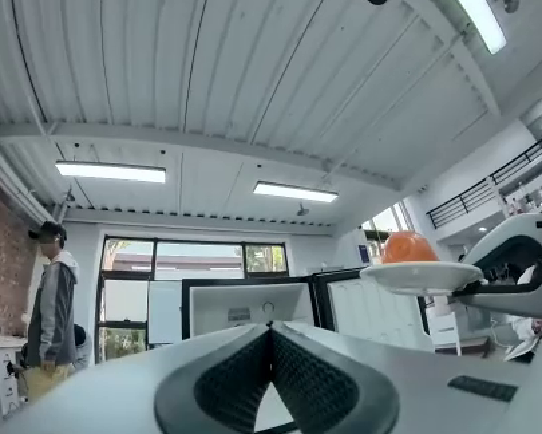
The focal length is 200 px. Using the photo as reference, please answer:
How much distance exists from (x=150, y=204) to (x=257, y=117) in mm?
2249

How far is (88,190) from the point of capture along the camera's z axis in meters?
2.39

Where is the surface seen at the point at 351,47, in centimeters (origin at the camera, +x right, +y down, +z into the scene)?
(66.3, -140.5, 134.2)

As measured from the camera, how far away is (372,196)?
3581mm

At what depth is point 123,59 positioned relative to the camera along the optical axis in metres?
1.13

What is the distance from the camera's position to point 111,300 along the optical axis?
275.0 cm

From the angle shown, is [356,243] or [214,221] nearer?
[214,221]

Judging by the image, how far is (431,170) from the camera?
9.212 feet

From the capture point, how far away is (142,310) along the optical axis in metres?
2.93

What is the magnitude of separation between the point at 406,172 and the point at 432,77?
1762 mm

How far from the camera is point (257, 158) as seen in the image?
2129mm

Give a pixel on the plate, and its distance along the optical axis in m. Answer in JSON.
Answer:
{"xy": [422, 275], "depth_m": 0.136}

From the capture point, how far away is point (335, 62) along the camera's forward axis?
145.9 cm

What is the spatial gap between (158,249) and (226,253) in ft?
4.28

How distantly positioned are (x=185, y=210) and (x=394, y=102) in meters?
3.33

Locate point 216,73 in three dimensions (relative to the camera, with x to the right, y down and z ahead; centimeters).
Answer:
(-44.1, -118.4, 143.7)

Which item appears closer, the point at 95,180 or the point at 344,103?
the point at 344,103

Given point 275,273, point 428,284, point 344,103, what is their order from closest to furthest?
point 428,284 < point 344,103 < point 275,273
